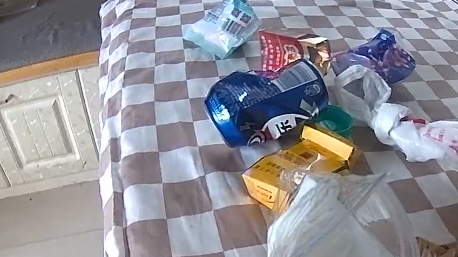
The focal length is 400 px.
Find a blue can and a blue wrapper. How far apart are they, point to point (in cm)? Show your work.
Blue can: pixel (252, 108), depth ≈ 33.1 cm
Blue wrapper: pixel (378, 54), depth ≈ 42.8 cm
Gap across the image ≈ 15.6 cm
Depth gap = 42.8 - 33.1 = 9.7 cm
Straight-line distance = sqrt(gap across the image^2 + depth gap^2) = sqrt(15.6^2 + 9.7^2) = 18.4 cm
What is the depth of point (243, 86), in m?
0.343
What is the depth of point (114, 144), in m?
0.366
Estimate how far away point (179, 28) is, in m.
0.535
